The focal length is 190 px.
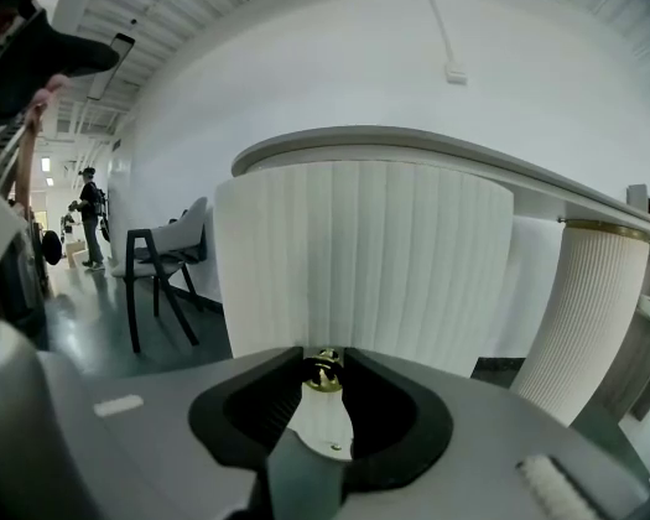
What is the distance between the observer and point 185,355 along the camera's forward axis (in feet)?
2.439

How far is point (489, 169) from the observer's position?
15.2 centimetres

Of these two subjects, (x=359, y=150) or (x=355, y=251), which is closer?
(x=355, y=251)

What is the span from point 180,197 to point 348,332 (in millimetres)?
1539

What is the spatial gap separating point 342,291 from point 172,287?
1.816 metres

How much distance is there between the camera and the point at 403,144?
149 millimetres

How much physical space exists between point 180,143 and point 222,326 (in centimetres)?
134.8

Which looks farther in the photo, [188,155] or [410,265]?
[188,155]

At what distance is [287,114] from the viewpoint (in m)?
0.759

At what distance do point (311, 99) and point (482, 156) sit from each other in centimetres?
88.9

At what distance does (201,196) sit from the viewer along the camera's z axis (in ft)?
3.379

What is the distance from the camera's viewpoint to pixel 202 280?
116.3 centimetres

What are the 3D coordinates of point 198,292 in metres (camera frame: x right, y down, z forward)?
(-0.925, 0.243, 1.204)

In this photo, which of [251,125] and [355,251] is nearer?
[355,251]

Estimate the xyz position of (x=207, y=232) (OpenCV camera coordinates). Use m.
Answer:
(-0.746, -0.175, 1.060)

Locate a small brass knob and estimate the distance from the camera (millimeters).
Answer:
(323, 369), 100 millimeters

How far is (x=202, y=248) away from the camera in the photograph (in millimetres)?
1056

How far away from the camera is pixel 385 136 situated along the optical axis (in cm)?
14.5
